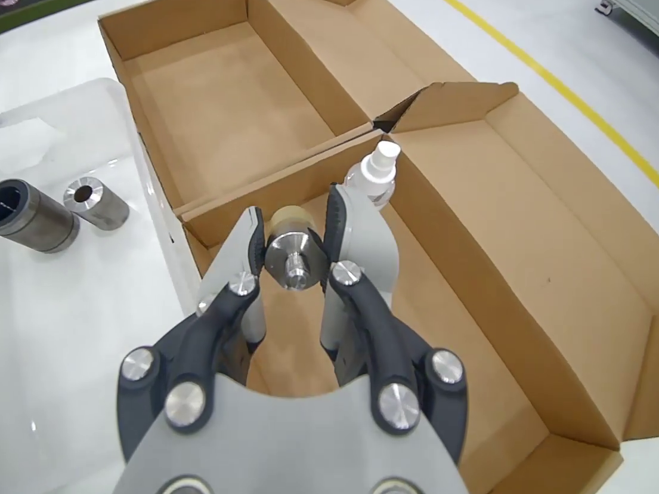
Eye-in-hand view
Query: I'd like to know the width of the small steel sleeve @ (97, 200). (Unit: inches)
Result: 1.5 inches
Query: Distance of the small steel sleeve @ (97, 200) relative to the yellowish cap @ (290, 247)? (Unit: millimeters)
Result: 248 millimeters
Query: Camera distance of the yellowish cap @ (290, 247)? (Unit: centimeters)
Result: 10.6 centimeters
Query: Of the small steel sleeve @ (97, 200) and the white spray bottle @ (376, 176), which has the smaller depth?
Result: The white spray bottle
